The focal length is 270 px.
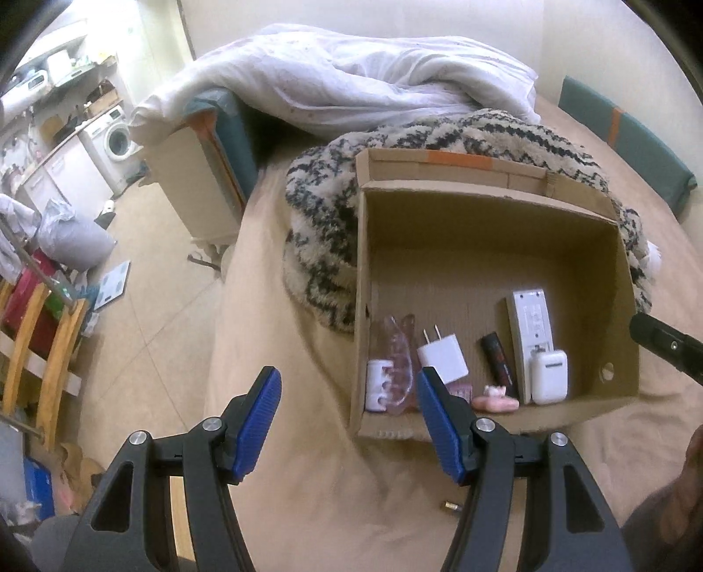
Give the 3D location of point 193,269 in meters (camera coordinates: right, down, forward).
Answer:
(-0.667, -0.129, 1.023)

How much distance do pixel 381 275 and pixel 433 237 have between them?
0.069 metres

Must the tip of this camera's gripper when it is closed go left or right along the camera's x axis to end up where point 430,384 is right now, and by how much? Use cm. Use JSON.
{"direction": "right", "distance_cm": 3.2}

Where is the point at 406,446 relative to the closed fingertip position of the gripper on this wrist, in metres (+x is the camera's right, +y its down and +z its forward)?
(0.055, 0.104, 0.094)

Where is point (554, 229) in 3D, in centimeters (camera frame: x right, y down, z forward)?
(21.3, -7.2, 21.3)

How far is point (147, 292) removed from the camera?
988 millimetres

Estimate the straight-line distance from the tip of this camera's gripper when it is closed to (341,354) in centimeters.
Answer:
15.2

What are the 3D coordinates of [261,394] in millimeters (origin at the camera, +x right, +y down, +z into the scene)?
(-34, 37, 97)

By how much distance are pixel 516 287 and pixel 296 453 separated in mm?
297

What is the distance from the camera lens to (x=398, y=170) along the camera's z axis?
34.7cm

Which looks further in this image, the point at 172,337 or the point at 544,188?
the point at 172,337

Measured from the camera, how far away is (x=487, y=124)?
1.187 ft

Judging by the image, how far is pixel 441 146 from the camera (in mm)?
352

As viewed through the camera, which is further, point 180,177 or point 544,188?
point 180,177

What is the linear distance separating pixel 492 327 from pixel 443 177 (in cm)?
22.0

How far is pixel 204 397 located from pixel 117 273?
99.5 cm

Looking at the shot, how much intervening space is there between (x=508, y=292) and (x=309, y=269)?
22.6 centimetres

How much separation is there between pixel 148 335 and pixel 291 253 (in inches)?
37.05

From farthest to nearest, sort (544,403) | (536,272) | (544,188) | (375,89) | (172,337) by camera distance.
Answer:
(172,337)
(375,89)
(544,188)
(536,272)
(544,403)

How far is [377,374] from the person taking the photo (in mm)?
239

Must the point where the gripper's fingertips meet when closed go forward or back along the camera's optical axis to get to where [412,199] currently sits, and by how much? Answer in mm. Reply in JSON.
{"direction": "forward", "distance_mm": 77}

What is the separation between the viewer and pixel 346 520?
0.619 feet

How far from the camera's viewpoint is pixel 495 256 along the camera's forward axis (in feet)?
0.925

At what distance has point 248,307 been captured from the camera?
12.90 inches

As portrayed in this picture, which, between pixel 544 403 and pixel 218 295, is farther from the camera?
pixel 218 295

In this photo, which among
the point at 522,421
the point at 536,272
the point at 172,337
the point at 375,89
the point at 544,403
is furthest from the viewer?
the point at 172,337

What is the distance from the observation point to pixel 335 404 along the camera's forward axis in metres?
0.252
